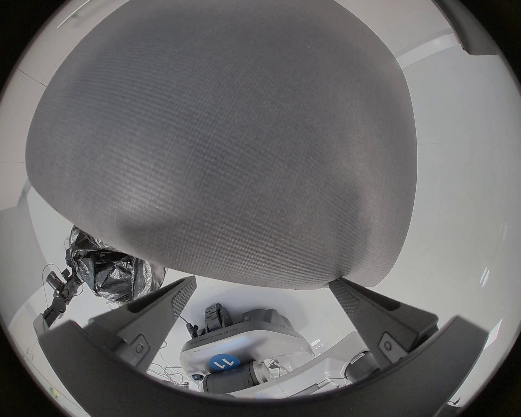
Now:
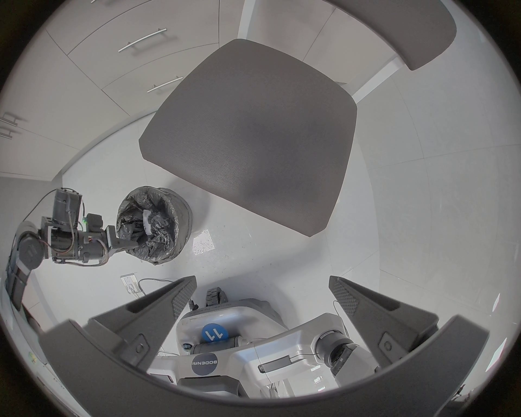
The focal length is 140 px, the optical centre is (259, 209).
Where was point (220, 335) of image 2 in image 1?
[231, 363]
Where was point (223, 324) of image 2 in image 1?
[232, 352]
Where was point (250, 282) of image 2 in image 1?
[252, 292]
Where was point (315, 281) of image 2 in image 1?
hidden
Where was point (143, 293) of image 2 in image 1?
hidden
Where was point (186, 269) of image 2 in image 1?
hidden
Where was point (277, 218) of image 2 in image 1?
hidden
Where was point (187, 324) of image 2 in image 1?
[191, 356]
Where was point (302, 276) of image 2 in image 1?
hidden
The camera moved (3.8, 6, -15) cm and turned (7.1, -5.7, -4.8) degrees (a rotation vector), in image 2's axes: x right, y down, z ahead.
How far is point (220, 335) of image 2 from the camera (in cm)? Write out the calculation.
In image 1: (231, 363)
Lens distortion: too large to triangulate
Depth by eye ~ 40.0 cm
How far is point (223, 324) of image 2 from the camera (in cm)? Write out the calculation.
In image 1: (232, 352)
Lens distortion: too large to triangulate
Depth by eye ~ 42.4 cm
